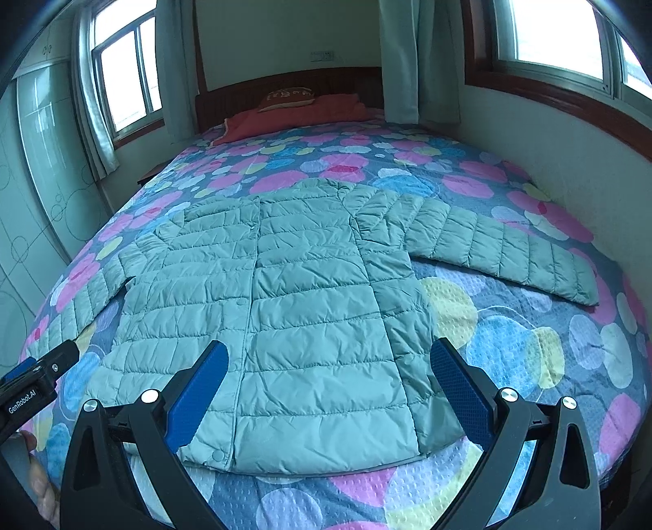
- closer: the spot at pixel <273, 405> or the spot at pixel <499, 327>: the spot at pixel <273, 405>
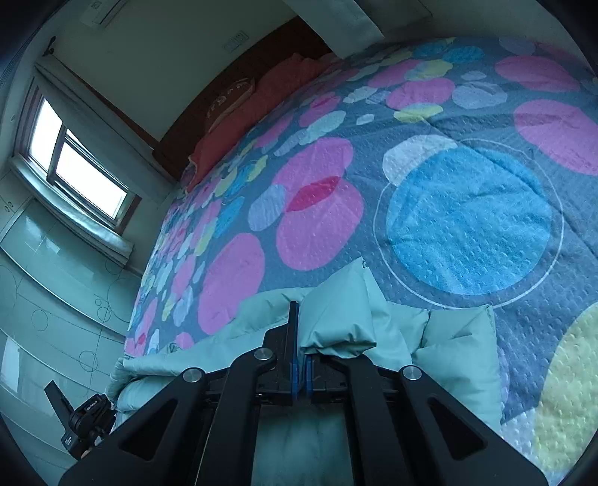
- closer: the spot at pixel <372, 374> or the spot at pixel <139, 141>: the spot at pixel <372, 374>
